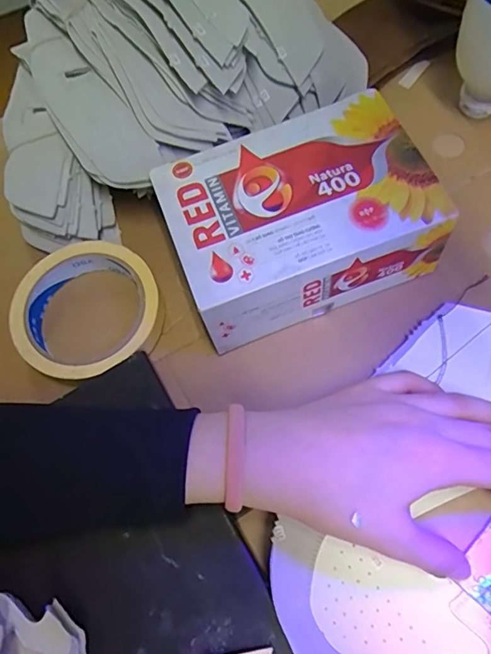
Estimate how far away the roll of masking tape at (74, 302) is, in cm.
33.1
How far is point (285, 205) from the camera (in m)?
0.284
